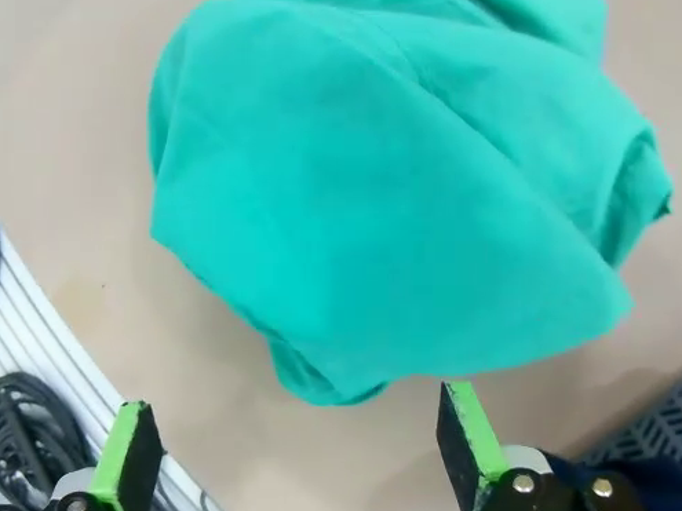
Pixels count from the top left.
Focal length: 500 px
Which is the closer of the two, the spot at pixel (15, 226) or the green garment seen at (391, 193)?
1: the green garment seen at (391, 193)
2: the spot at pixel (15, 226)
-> 1
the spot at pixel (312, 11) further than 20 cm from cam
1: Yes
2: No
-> 2
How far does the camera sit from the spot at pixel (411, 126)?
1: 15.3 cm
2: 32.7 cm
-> 1
